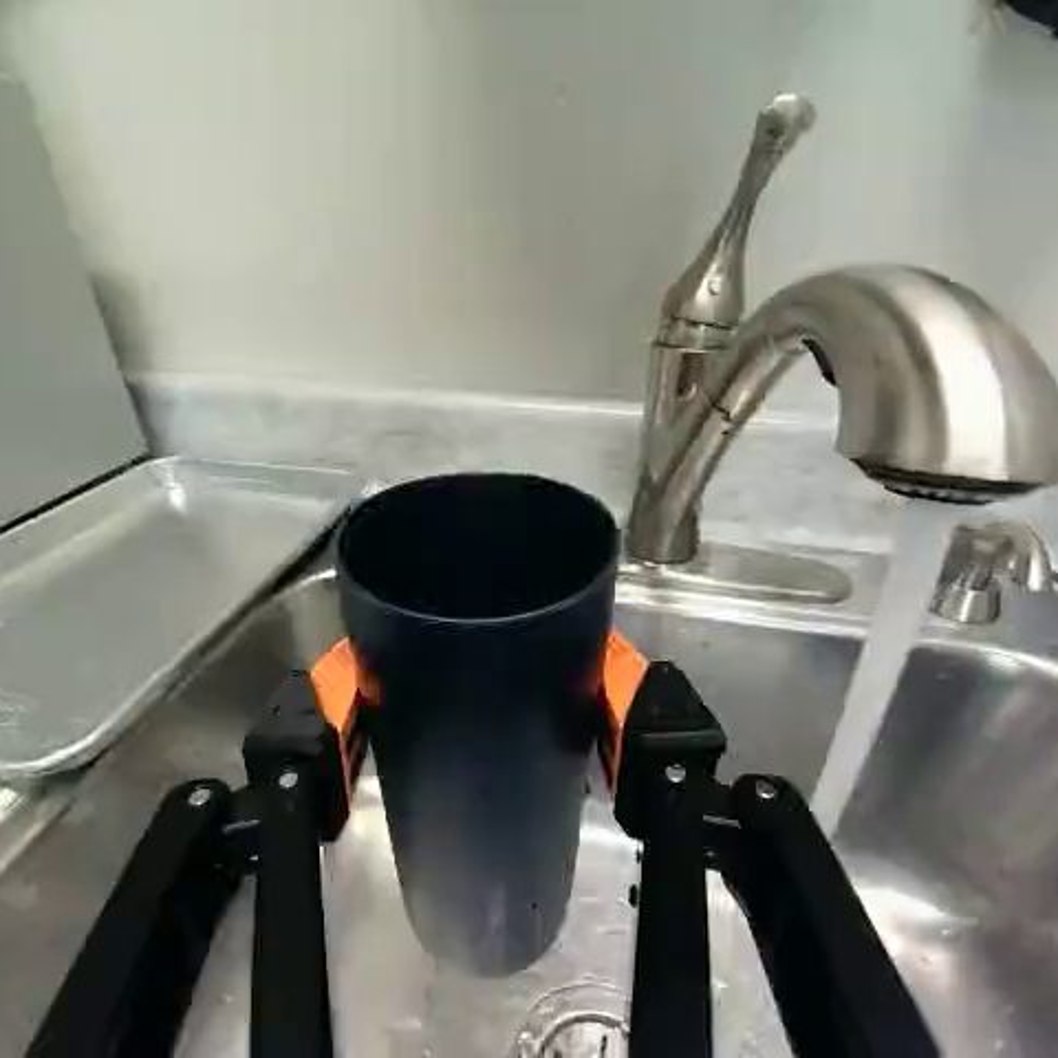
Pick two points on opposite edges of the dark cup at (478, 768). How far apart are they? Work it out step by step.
Actual span: about 16.7 cm
Opposite edges: (478, 474), (478, 973)
Span in the image = 973 - 474 = 499 px
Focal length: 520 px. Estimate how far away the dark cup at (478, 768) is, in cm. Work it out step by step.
Distance from the camera = focal length * actual span / span in the image = 520 * 16.7 / 499 = 17.4 cm
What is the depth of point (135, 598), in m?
0.34
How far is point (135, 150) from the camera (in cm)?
41.7
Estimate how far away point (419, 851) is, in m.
0.15
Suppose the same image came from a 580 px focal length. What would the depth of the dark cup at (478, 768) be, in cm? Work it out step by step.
Distance from the camera = focal length * actual span / span in the image = 580 * 16.7 / 499 = 19.4 cm
